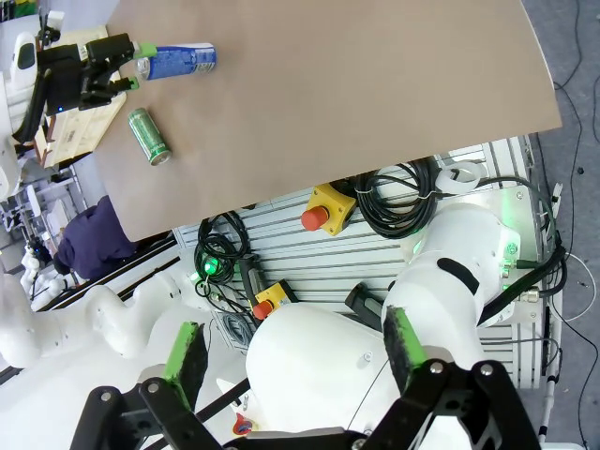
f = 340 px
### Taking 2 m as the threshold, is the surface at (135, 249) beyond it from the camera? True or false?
True

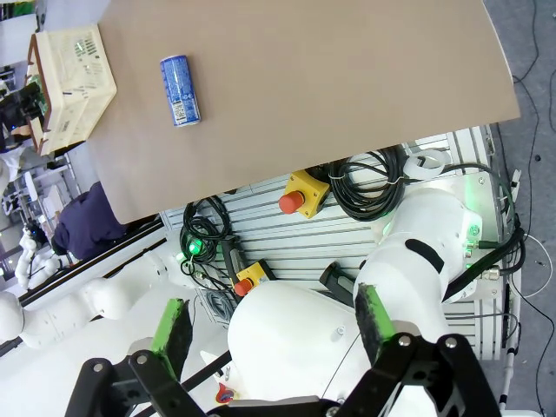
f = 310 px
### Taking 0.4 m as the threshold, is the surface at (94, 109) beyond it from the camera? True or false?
True

